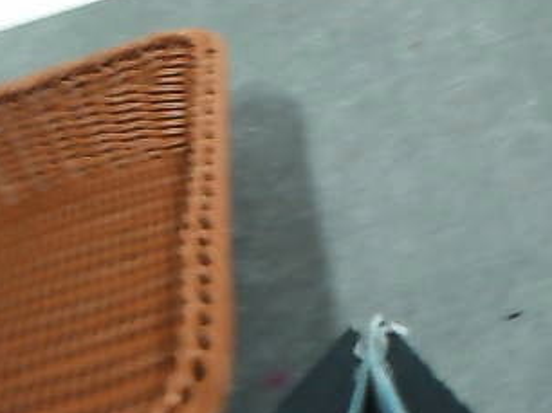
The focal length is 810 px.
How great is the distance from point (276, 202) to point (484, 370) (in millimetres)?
151

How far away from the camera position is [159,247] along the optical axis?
0.370 meters

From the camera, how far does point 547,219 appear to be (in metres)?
0.317

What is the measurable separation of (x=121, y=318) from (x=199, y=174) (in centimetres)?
7.8

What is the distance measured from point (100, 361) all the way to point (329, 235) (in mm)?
106

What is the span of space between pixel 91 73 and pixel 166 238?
0.399 ft

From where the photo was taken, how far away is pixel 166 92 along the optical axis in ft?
1.440

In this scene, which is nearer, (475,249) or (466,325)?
(466,325)

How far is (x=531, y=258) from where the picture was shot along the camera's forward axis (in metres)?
0.303

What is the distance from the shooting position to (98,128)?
1.474ft

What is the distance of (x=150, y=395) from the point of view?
0.299m

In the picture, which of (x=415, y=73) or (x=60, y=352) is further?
(x=415, y=73)

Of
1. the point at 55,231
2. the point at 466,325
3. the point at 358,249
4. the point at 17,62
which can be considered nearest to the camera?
the point at 466,325

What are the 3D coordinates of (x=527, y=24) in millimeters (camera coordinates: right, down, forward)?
(145, -105, 454)

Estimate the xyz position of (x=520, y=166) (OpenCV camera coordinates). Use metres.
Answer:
(0.108, -0.018, 0.351)

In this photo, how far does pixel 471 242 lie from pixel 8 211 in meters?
0.246

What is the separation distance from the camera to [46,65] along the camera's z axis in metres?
0.646

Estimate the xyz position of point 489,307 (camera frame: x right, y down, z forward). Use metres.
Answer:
(0.078, 0.037, 0.291)

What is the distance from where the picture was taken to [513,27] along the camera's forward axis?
0.456m

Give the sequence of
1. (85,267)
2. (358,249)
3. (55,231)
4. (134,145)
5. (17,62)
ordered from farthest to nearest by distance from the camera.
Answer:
1. (17,62)
2. (134,145)
3. (55,231)
4. (85,267)
5. (358,249)

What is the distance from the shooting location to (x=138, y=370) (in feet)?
1.024

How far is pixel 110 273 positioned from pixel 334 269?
0.099 meters

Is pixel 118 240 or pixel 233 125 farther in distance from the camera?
pixel 233 125
